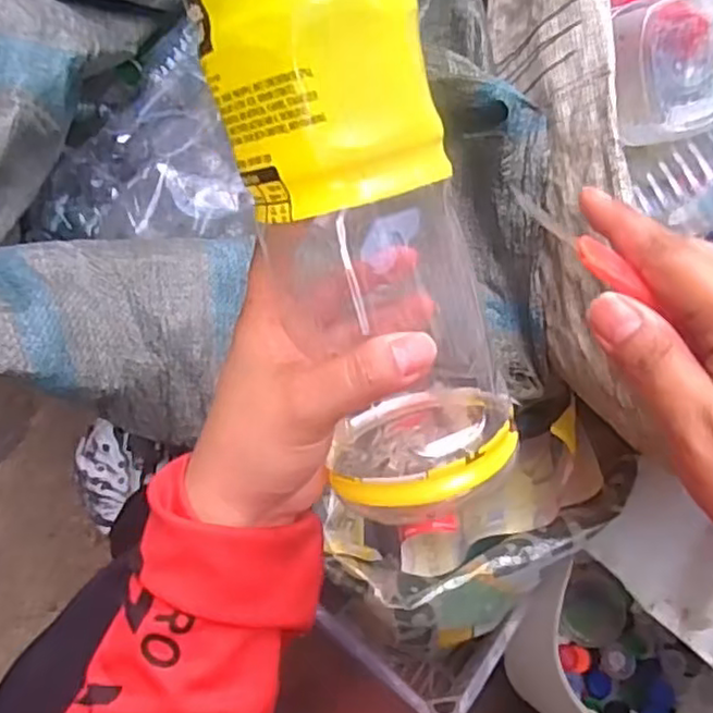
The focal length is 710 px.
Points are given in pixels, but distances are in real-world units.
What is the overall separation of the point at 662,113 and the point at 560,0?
0.172 m

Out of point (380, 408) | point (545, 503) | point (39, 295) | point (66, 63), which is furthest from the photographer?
point (545, 503)

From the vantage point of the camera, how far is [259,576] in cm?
27.4

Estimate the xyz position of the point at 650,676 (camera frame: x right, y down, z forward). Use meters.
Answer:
(0.361, 0.390, 0.884)

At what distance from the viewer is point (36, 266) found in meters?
0.511

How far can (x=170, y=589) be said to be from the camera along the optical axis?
264mm

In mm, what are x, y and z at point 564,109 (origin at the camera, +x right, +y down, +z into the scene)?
(155, -184, 513)

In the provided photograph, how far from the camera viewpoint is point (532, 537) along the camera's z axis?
0.590 m

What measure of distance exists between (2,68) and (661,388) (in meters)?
0.540

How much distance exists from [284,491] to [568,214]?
1.073 feet

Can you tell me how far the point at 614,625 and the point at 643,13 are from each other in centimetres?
71.4

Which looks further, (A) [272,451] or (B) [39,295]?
(B) [39,295]

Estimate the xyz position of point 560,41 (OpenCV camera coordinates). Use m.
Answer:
(0.156, -0.241, 0.525)

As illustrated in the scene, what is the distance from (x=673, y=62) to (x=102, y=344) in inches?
22.02

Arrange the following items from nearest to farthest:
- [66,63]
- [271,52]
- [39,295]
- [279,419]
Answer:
[271,52] < [279,419] < [39,295] < [66,63]

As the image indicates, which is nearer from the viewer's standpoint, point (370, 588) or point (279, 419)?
point (279, 419)

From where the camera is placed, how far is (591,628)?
3.002 ft

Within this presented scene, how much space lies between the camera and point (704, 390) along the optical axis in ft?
0.673

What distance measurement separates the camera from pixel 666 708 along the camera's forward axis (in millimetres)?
870

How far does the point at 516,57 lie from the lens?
574mm

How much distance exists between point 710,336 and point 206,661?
0.674 feet

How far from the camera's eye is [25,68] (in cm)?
54.2

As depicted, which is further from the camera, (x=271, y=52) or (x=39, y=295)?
(x=39, y=295)
